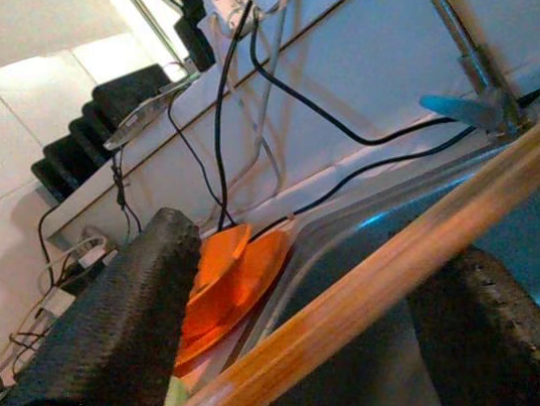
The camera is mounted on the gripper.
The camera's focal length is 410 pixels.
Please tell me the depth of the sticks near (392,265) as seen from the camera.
8.1 cm
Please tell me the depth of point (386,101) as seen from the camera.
44.9 cm
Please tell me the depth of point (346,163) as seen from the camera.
52.1 cm
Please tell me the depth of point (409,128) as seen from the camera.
43.3 cm
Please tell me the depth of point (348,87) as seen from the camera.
45.6 cm
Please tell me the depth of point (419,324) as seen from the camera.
8.6 cm
